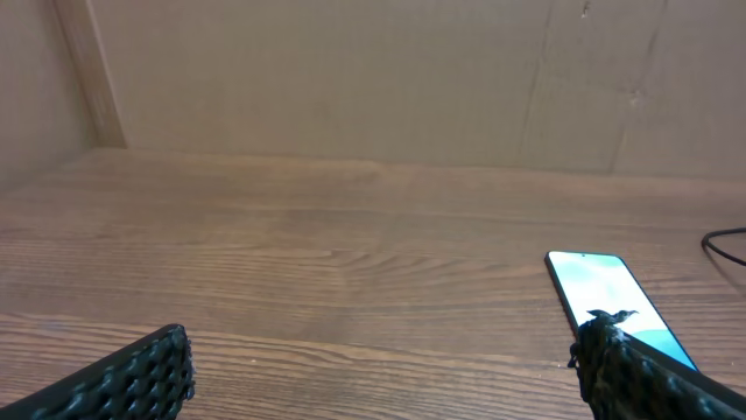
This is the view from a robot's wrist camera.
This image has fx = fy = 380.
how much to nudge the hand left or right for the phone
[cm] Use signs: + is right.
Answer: 21.1
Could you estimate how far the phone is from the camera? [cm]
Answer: 35.4
